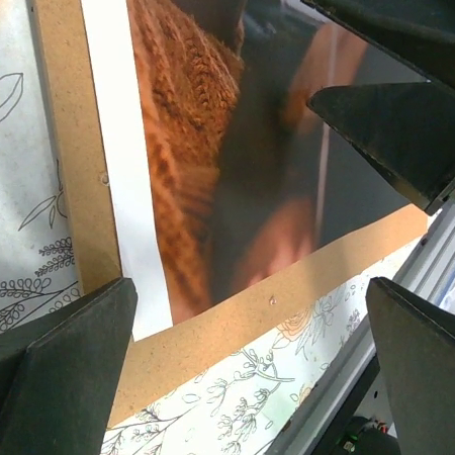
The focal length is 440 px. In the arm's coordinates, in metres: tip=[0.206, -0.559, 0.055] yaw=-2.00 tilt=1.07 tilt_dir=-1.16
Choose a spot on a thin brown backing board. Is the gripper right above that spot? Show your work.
Thin brown backing board: pixel (171, 356)
Spot straight below the gripper: (181, 264)
Gap right in the picture ≈ -0.005 m
Gap up in the picture ≈ -0.037 m
Picture right, in the arm's axes = (cos(yaw), sin(yaw)) = (cos(-2.00), sin(-2.00)) = (-0.416, -0.909)
Picture up, in the arm's axes = (-sin(yaw), cos(yaw)) = (0.909, -0.416)
Move = gap right * picture right + gap up * picture up = -0.005 * (-0.416, -0.909) + (-0.037) * (0.909, -0.416) = (-0.032, 0.020) m
Goal = tip + move = (0.206, -0.559) + (-0.032, 0.020) = (0.174, -0.539) m
Distance to move = sqrt((-0.032)^2 + 0.020^2) = 0.038 m
Lined up (within 0.02 m)? 0.038 >= 0.02, so no
